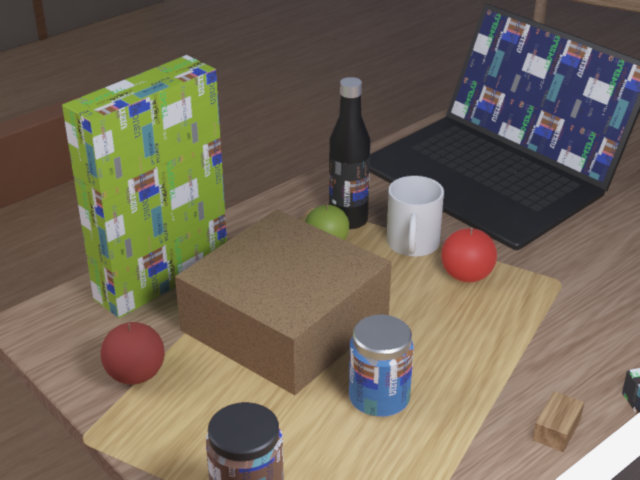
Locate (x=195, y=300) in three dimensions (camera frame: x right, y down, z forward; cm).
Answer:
(-15.8, 7.7, 133.3)

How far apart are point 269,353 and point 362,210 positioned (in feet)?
1.197

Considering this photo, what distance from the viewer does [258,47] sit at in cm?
386.1

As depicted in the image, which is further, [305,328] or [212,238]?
[212,238]

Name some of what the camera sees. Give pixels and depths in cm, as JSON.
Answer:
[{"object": "laptop", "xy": [524, 129], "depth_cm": 174.3}, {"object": "bottle", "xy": [350, 157], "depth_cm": 151.0}]

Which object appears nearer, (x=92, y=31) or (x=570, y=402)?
(x=570, y=402)

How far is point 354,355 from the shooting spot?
4.010 ft

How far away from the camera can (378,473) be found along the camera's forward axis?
3.896 feet

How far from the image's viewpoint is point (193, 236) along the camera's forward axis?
145.1 cm

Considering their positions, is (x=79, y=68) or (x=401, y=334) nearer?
(x=401, y=334)

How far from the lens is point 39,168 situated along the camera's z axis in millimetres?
3014

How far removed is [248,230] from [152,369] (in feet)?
0.806

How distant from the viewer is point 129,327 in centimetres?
127.5

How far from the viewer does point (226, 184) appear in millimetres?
3093

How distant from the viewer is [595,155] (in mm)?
1659

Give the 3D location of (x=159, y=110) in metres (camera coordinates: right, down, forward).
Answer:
(-0.200, -0.161, 1.309)

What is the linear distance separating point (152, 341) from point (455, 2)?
3202 mm

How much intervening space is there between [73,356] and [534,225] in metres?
0.696
